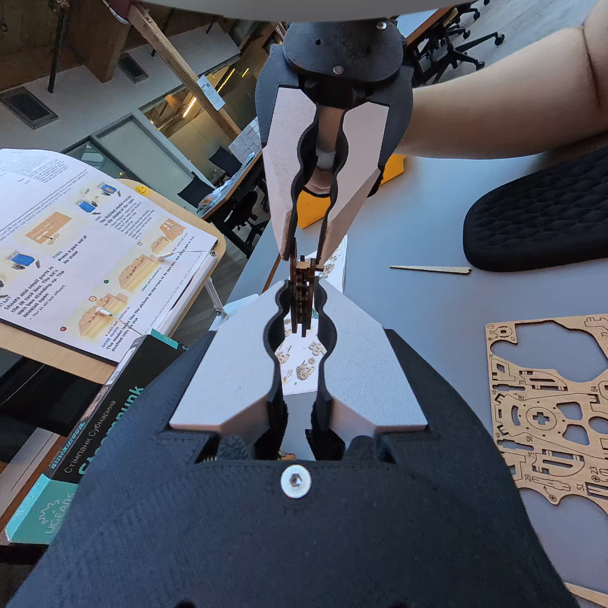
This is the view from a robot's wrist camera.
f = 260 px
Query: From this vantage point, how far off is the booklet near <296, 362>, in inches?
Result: Roughly 14.5 in.
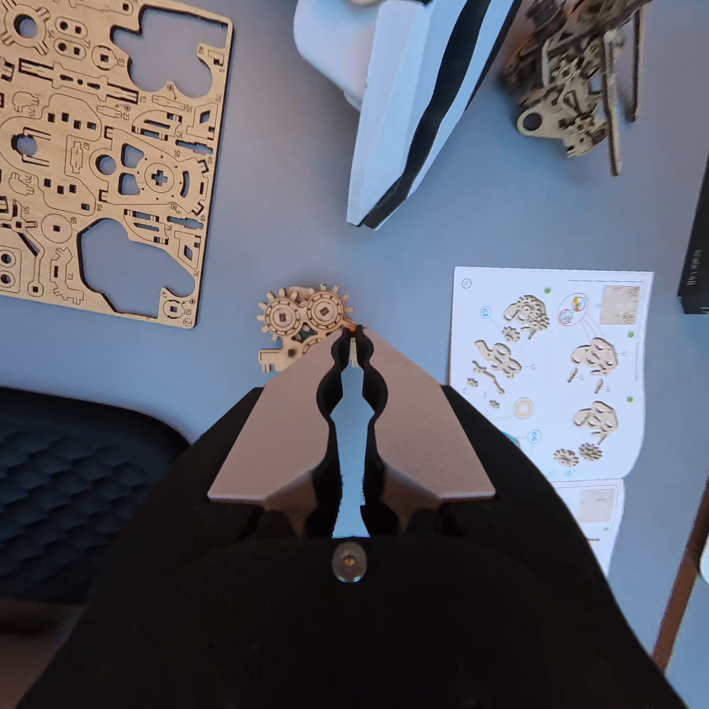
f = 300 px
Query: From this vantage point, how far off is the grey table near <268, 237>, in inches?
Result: Roughly 7.0 in.
